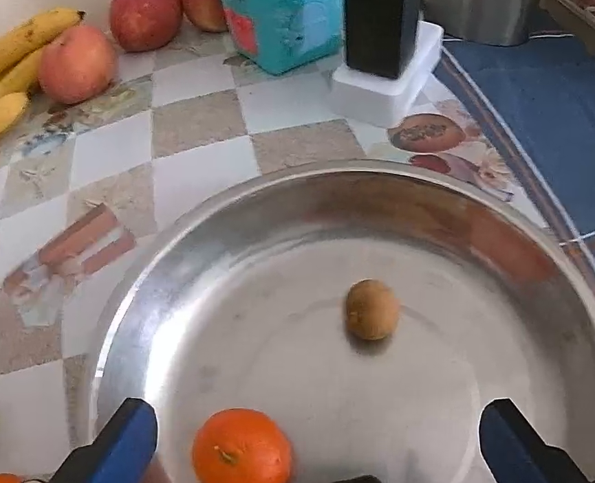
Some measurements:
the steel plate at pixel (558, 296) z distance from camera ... 169 millimeters
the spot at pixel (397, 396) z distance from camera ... 178 millimeters
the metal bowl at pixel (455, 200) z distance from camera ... 198 millimeters
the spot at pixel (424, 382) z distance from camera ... 180 millimeters
